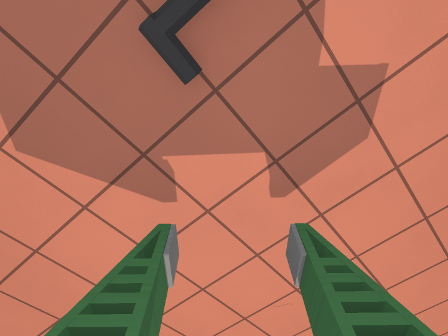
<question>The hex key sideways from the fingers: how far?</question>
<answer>2.0 centimetres to the left</answer>
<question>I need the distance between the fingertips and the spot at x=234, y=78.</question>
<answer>approximately 5.7 centimetres</answer>
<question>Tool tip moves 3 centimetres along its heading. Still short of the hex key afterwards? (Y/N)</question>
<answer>N</answer>
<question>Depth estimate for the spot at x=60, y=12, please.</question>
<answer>approximately 7.7 centimetres</answer>
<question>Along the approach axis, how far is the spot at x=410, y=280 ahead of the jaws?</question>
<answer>approximately 2.9 centimetres</answer>
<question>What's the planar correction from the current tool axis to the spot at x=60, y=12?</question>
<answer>5.3 centimetres to the left / 7.2 centimetres up</answer>
